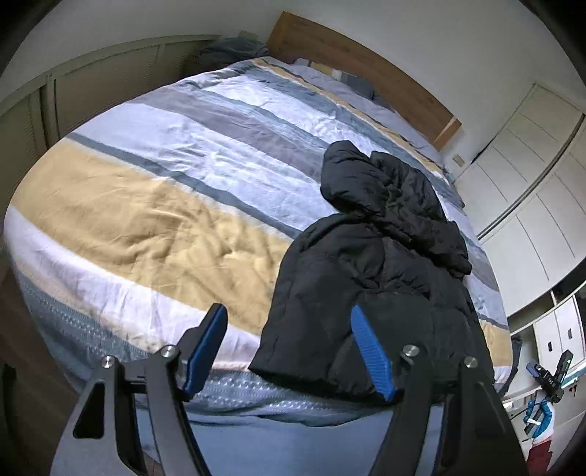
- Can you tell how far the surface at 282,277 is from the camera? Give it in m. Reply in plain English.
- 0.287 m from the camera.
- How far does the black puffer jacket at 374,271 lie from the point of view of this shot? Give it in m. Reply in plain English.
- Maybe 0.329 m.
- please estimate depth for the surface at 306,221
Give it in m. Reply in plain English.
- Close to 0.397 m.
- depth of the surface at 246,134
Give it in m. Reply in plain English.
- Maybe 0.480 m.
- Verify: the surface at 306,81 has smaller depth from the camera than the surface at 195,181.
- No
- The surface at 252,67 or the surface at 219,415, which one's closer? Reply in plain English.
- Closer: the surface at 219,415
